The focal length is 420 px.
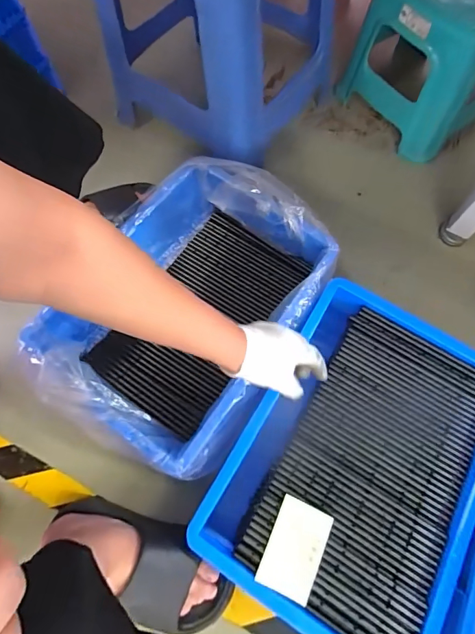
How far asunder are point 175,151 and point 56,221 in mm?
762

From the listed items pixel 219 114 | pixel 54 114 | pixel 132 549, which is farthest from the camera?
pixel 219 114

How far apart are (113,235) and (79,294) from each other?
0.054 m

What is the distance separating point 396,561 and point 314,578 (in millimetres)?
105

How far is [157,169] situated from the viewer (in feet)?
3.333

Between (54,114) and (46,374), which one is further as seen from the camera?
(46,374)

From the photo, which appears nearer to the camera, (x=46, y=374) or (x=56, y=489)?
(x=46, y=374)

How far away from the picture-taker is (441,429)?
612mm

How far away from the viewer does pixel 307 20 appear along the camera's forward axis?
74.0cm

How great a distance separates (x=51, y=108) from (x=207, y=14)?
0.821 feet

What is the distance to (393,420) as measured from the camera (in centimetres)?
61.8

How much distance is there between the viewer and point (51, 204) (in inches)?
12.44

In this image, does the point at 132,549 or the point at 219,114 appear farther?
the point at 219,114

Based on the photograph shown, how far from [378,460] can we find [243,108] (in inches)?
23.16

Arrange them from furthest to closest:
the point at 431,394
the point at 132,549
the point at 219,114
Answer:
the point at 219,114, the point at 431,394, the point at 132,549

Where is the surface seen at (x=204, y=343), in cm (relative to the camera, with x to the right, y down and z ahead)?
(-2.9, 1.8, 42.3)

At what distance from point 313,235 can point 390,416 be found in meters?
0.296

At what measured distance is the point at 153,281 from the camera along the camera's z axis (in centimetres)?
38.1

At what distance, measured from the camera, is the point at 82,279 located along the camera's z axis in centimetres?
34.0

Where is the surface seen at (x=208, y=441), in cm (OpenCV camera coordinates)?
(-3.3, 15.3, 59.8)

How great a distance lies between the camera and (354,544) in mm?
560

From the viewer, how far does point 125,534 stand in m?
0.569

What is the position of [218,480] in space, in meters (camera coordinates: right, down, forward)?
(-0.019, 0.200, 0.592)
